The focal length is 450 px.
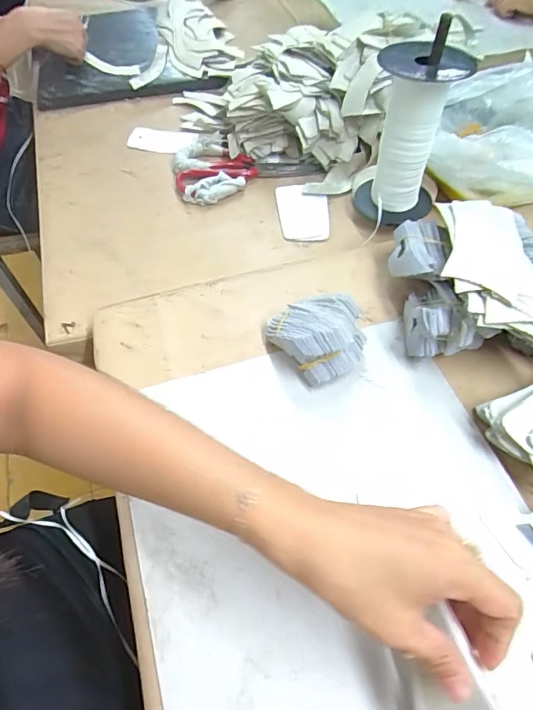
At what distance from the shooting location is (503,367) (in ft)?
1.423

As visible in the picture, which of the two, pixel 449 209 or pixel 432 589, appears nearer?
pixel 432 589

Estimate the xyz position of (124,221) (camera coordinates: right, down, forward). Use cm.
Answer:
(-18.8, -17.7, 59.3)

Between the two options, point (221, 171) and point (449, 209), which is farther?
point (221, 171)

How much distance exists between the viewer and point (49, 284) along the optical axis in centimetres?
53.3

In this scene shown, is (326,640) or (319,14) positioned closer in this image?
(326,640)

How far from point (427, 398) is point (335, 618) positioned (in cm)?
20.4

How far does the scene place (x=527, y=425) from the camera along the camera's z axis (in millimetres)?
356

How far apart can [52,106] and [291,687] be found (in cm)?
84.0

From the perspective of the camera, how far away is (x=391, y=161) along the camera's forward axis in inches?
20.43

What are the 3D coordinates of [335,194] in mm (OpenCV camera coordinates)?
(96, -223, 621)

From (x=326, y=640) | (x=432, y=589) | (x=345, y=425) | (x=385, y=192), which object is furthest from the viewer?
(x=385, y=192)

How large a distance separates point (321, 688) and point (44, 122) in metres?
0.820

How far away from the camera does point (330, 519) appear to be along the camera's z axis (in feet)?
0.784

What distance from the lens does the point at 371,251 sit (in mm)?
521

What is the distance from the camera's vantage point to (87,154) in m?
0.664

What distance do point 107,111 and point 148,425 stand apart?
648 mm

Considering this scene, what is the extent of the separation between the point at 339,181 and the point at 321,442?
0.398m

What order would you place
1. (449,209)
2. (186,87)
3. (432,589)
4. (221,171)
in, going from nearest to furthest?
1. (432,589)
2. (449,209)
3. (221,171)
4. (186,87)

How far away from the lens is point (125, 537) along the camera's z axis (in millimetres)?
349

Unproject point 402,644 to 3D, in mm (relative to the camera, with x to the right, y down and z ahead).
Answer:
(68, 145, 223)

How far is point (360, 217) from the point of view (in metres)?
0.594

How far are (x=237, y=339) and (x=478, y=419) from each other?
0.775ft
